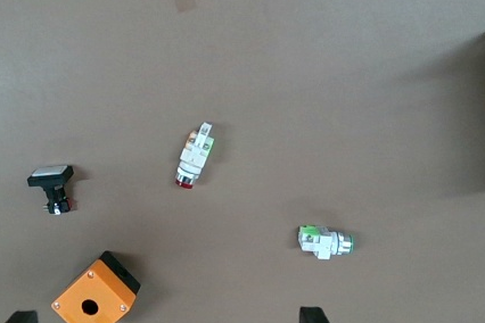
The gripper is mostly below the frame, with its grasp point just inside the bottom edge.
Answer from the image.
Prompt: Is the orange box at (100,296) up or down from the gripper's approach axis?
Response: Down.

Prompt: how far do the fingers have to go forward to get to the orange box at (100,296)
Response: Around 37.3 cm.

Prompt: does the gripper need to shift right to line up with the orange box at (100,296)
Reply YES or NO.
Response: NO.

